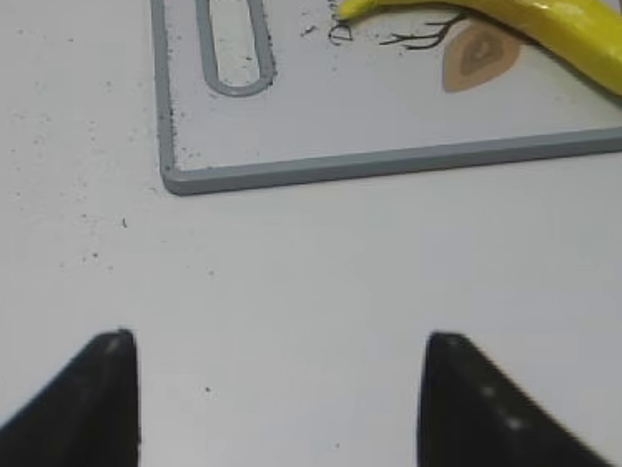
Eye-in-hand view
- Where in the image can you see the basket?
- I'd need a view that shows the basket, and this one doesn't.
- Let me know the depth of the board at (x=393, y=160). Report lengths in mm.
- The camera is separated from the board at (x=393, y=160) by 420 mm.
